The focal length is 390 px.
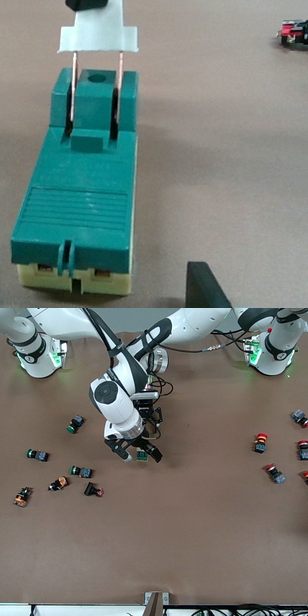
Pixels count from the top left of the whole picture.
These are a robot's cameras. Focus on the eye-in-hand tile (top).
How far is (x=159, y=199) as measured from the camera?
0.20 m

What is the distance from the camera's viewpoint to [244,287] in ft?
0.53

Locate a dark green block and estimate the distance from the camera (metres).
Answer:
(75, 205), 0.146 metres

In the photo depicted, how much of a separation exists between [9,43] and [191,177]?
0.22 m

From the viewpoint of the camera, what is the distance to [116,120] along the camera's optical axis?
0.19 meters

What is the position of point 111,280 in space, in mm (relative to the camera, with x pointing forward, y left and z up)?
(145, 16, -47)

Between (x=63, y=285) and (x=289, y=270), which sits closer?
(x=63, y=285)

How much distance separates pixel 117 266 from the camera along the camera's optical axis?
138 millimetres

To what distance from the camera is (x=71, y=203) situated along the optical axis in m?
0.15

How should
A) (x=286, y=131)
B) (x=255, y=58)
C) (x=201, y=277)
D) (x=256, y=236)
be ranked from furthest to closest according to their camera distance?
(x=255, y=58) → (x=286, y=131) → (x=256, y=236) → (x=201, y=277)

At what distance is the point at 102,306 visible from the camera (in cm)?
14.7

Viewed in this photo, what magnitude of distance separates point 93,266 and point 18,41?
10.46 inches

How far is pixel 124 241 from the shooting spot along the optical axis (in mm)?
136

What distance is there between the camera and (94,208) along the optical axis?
0.478 ft

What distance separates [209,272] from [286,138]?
5.06 inches

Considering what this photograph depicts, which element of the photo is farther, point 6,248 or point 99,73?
point 99,73

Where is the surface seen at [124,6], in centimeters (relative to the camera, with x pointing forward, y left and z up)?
(42.6, 3.4, 16.6)

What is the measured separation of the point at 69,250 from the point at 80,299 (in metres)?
0.03
